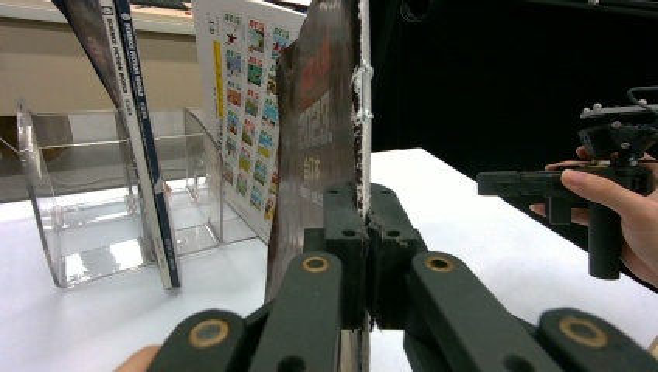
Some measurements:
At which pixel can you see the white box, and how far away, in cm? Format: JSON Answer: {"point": null, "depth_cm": null}
